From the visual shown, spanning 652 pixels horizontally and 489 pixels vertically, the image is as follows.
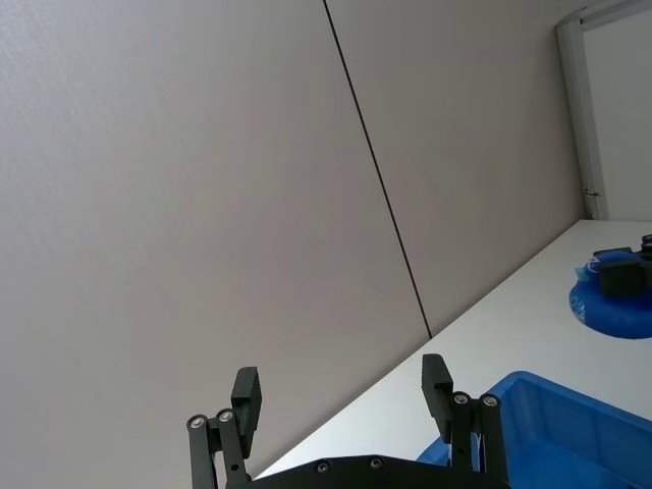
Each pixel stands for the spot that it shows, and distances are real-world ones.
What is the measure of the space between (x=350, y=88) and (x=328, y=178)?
0.375ft

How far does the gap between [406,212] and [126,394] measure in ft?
1.251

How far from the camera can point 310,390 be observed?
0.471 m

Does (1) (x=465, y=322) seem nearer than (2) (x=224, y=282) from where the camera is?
No

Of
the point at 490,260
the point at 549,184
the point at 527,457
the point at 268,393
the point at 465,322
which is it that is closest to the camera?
the point at 527,457

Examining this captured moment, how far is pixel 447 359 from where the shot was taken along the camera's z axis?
517 millimetres

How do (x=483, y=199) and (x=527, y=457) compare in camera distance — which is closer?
(x=527, y=457)

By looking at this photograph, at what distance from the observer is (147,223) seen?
1.207ft

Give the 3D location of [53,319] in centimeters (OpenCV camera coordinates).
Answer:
(-22.9, 6.7, 33.2)

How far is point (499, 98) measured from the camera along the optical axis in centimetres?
61.2

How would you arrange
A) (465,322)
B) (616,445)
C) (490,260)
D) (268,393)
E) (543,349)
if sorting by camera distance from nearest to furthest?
(616,445) → (268,393) → (543,349) → (465,322) → (490,260)

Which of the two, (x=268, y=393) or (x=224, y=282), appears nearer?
(x=224, y=282)

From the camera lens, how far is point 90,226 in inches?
13.52

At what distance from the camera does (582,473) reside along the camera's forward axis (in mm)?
327

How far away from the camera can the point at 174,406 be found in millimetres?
388

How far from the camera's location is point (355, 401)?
1.627 feet

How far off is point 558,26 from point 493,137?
0.239 m

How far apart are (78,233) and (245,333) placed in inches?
7.22

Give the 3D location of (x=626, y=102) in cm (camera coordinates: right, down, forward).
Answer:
(46.1, -21.0, 61.3)

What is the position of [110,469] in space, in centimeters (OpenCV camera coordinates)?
(-19.6, 20.9, 36.0)

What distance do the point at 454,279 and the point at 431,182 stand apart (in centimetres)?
15.0

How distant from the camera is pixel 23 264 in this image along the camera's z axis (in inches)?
12.59

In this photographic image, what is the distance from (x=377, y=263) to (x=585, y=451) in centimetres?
27.9
